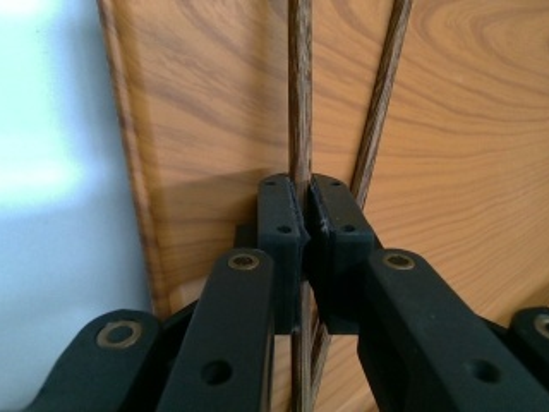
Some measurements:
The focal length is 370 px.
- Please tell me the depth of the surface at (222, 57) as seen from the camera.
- 10 centimetres.
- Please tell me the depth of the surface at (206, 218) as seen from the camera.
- 10 centimetres.
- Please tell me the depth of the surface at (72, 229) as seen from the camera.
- 8 centimetres.
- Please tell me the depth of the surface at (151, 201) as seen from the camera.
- 9 centimetres.
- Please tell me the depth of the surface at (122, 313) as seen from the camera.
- 6 centimetres.
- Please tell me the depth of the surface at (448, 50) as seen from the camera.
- 17 centimetres.
